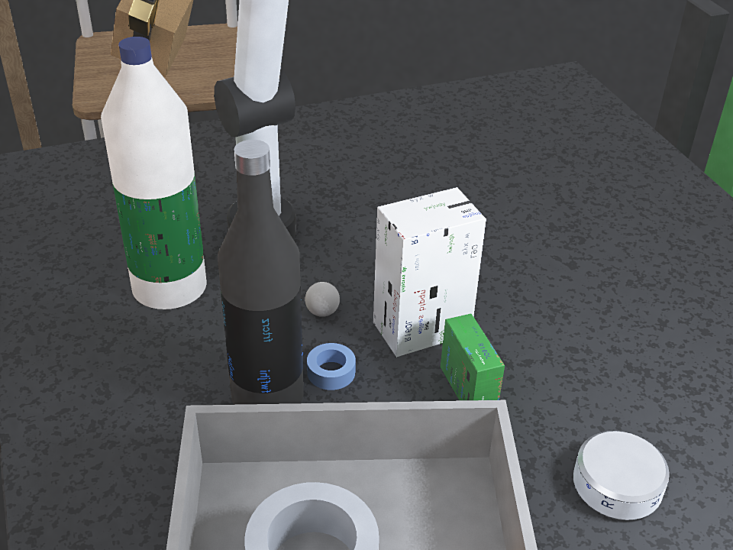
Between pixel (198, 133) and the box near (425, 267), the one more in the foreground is the box near (425, 267).
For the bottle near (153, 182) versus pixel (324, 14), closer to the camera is the bottle near (153, 182).
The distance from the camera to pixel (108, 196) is 1262 millimetres.
